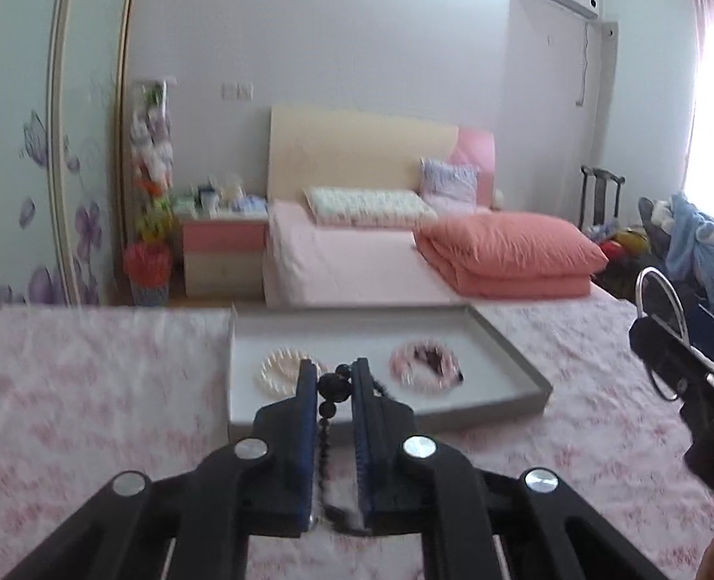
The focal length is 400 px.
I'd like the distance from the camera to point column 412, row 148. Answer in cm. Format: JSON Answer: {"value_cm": 232.5}
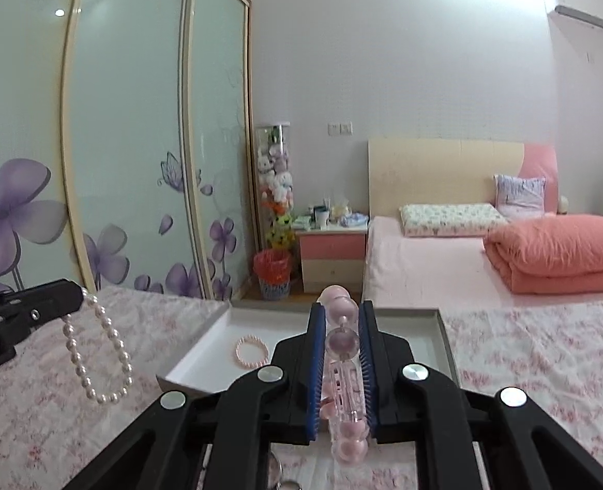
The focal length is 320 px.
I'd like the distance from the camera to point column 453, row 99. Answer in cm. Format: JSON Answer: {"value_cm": 192.8}
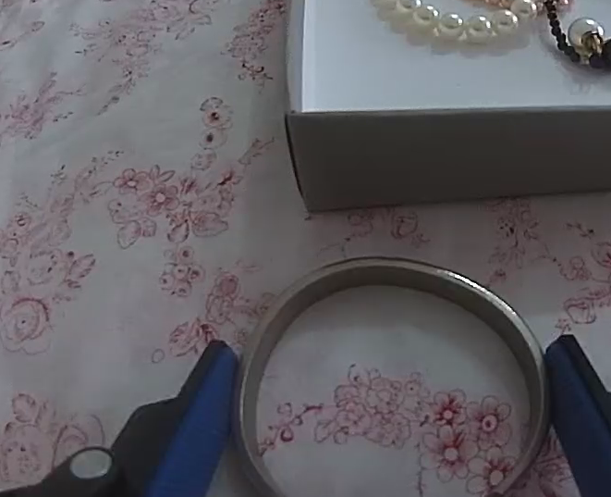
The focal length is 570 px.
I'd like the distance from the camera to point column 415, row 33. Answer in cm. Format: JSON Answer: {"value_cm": 18.5}
